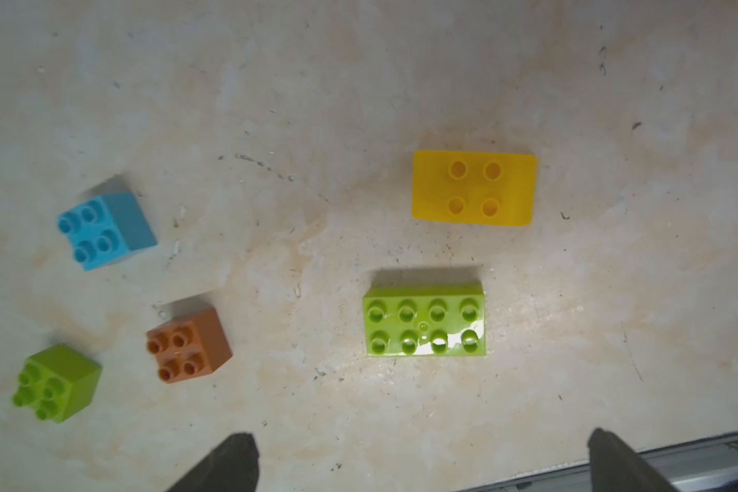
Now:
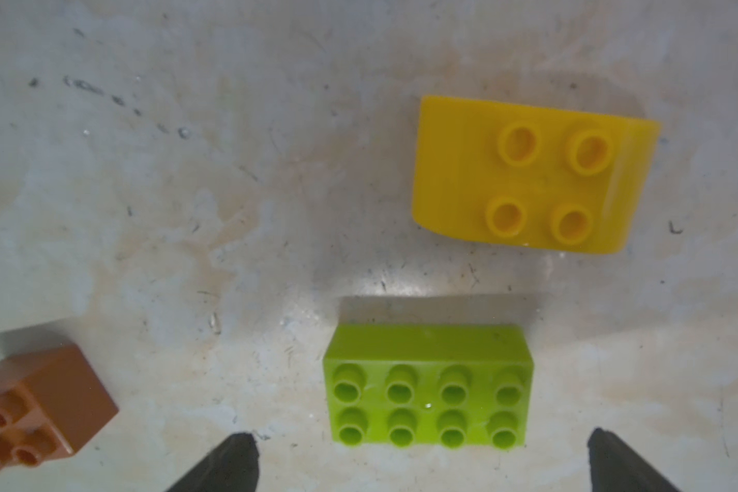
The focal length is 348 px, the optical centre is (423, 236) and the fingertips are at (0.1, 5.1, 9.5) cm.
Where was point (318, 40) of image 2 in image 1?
[361, 128]
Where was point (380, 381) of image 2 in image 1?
[395, 310]
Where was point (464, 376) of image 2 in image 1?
[442, 303]
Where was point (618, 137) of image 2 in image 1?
[506, 162]
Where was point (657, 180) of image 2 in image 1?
[547, 188]
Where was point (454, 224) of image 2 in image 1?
[430, 212]
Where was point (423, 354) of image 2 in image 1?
[419, 293]
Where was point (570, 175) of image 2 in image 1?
[485, 182]
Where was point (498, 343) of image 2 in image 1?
[466, 289]
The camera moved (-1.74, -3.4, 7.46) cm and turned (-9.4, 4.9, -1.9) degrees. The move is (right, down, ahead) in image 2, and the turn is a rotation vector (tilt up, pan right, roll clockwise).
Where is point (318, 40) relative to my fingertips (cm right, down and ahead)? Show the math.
In image 1: (361, 128)
Lens distortion: small, but non-square pixels can throw off triangulation
Depth by eye ≈ 8.9 cm
Right of the camera ≈ -2.7 cm
Down from the camera ≈ -4.7 cm
Offset = (right, down, depth) - fingertips = (-2.7, -4.7, 8.9) - (0.1, 5.1, 9.5) = (-2.8, -9.8, -0.6) cm
Between the fingers? no
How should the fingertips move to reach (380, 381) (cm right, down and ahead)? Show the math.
In image 1: (395, 310)
Lens distortion: small
Without the rotation = (395, 310) rotated by (9.4, -4.9, 1.9) degrees = (364, 251)
Shift in y = 251 - 381 = -130 px
Pixels from centre = 251 - 236 = 15 px
Depth = (focal length × move down - pixels from centre × move ahead) / shift = (348 × (-3.4) - 15 × 7.46) / (-130) = (-1183.2 - 111.9) / (-130) = -1295.1 / (-130) = 10.0 cm
Right of the camera ≈ -1.2 cm
Down from the camera ≈ 3.8 cm
Offset = (right, down, depth) - fingertips = (-1.2, 3.8, 10.0) - (0.1, 5.1, 9.5) = (-1.3, -1.3, 0.5) cm
Between the fingers? maybe
